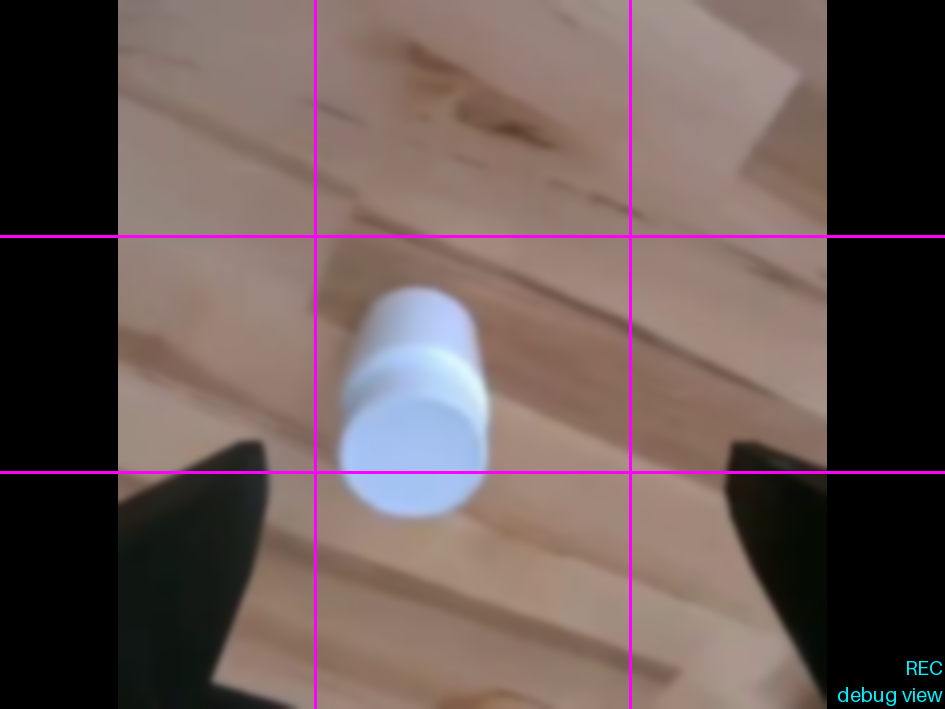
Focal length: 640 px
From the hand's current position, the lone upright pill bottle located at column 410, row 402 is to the left.
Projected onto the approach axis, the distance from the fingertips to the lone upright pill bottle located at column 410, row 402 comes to 3.9 cm.
